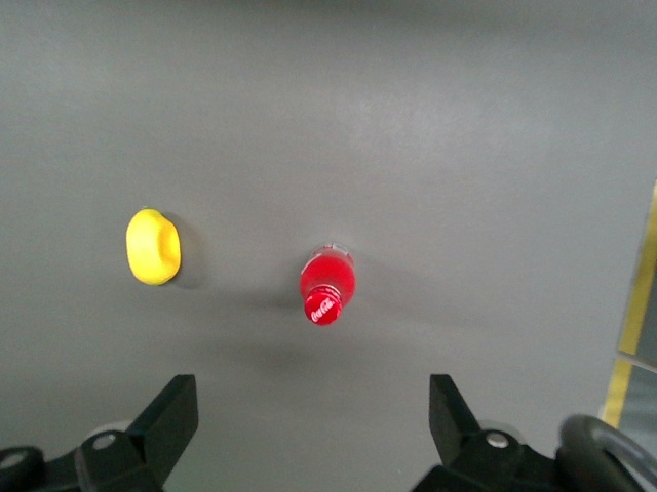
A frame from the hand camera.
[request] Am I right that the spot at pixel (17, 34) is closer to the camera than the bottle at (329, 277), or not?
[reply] no
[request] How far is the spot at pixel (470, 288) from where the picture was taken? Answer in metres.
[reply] 0.476
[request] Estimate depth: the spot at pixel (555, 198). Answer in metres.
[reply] 0.461
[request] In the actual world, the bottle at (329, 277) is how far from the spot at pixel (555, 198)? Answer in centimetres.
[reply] 30.8
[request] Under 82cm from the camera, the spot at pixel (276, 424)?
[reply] yes
